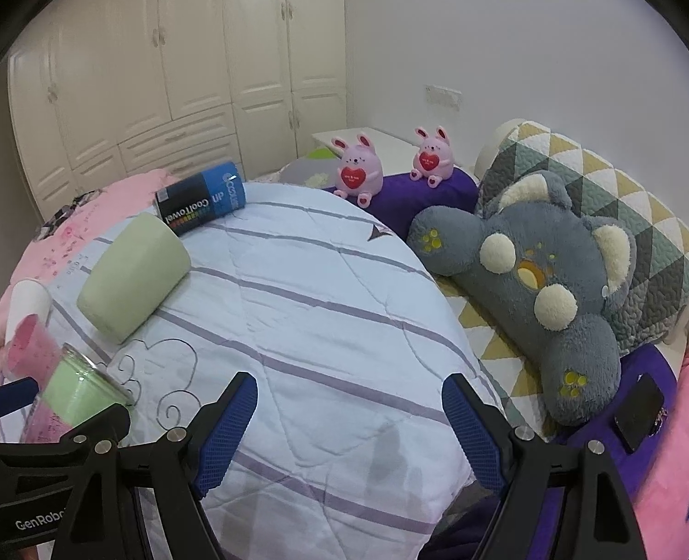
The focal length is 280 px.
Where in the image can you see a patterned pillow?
(629, 209)

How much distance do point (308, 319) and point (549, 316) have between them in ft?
1.552

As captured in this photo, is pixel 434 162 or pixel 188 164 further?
pixel 188 164

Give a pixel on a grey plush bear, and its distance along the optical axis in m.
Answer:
(537,287), 0.469 m

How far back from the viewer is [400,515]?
0.105m

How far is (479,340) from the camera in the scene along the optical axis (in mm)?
560

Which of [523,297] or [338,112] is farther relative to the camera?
[338,112]

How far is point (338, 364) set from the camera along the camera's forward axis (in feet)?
0.569

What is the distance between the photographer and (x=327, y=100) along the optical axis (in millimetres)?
1647

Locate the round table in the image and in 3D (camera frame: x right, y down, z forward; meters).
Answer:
[307,319], at (-0.027, 0.028, 0.202)

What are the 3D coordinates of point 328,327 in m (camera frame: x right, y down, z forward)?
(-0.011, 0.033, 0.197)

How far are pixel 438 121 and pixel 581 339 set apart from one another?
1.067 m

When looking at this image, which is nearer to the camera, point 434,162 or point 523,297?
point 523,297

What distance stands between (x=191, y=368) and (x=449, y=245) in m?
0.584

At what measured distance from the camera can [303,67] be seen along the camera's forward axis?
143.2 centimetres

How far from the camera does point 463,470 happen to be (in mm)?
133

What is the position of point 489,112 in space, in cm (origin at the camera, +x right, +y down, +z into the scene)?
(52.3, -62.6, 80.7)

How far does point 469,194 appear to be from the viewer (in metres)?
0.707

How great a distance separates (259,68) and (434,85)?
1.069m

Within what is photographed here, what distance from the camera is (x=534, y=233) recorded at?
48.8 centimetres
